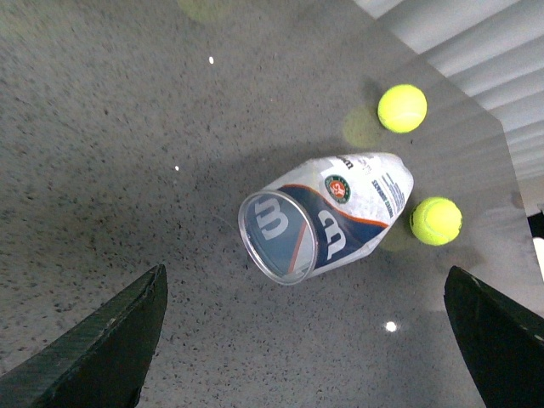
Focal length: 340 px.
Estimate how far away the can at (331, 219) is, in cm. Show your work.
Real size: about 8.6 cm
Endpoints: (309, 161), (348, 261)
Size in the image = sqrt((348 - 309)^2 + (261 - 161)^2) = 107 px
Depth = focal length * real size / size in the image = 340 * 8.6 / 107 = 27.3 cm
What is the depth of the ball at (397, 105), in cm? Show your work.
Real size: about 6.4 cm
Endpoints: (383, 96), (422, 121)
Size in the image = sqrt((422 - 383)^2 + (121 - 96)^2) = 46 px
Depth = focal length * real size / size in the image = 340 * 6.4 / 46 = 47.3 cm
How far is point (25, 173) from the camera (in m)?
0.191
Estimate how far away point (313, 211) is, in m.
0.245
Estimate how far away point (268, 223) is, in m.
0.263
